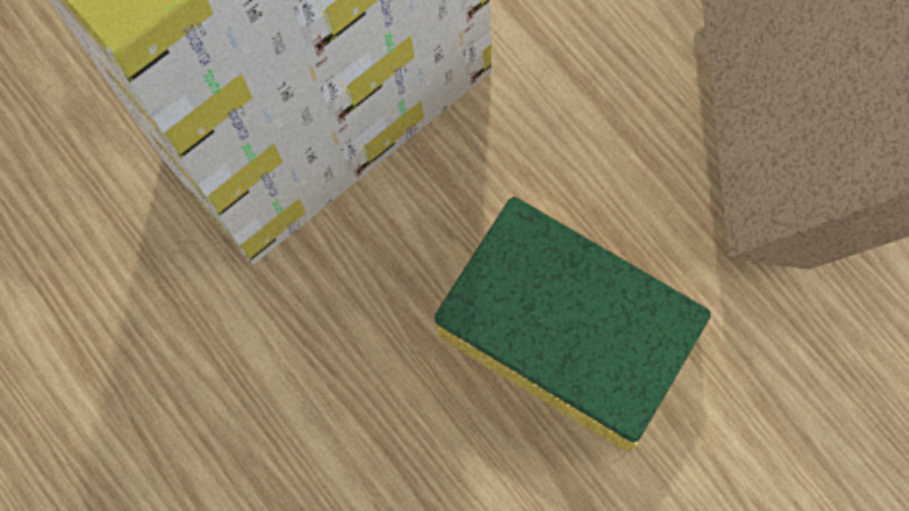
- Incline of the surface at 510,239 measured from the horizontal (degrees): 0 deg
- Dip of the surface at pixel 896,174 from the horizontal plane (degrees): 56 deg
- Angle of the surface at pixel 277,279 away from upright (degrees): 90 deg
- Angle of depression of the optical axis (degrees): 75 deg
